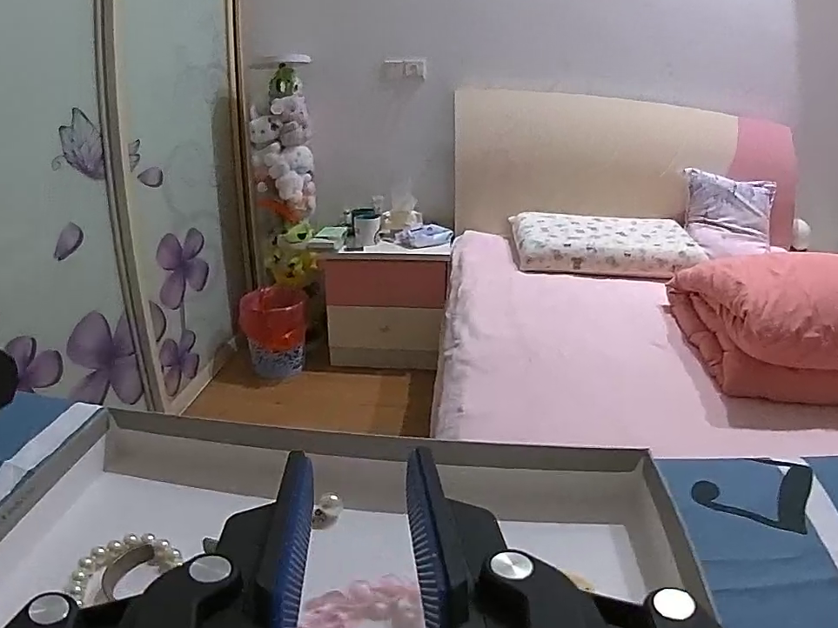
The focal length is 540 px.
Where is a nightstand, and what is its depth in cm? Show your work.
Location: (387, 294)
Edges: (380, 368), (386, 242)
Span in the image = √((386 − 380)² + (368 − 242)²) = 126 px
Actual span ≈ 47.4 cm
Distance from the camera = focal length × actual span / span in the image = 540 × 47.4 / 126 = 203.1 cm
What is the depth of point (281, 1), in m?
1.910
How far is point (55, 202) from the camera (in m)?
1.167
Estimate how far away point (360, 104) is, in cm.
202.0
